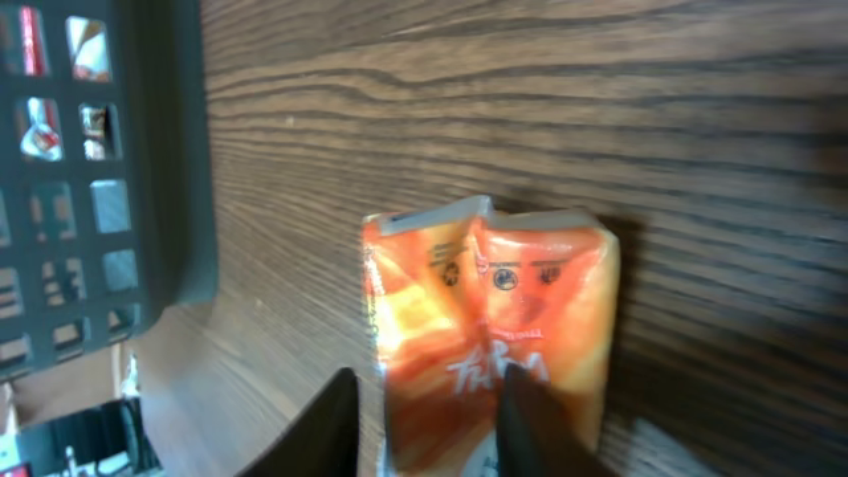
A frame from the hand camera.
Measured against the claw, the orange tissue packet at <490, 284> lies right.
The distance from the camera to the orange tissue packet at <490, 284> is 8.2cm.
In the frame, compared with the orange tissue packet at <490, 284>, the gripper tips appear lower.
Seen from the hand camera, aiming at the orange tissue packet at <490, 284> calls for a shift up.
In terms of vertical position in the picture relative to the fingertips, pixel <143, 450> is further down.
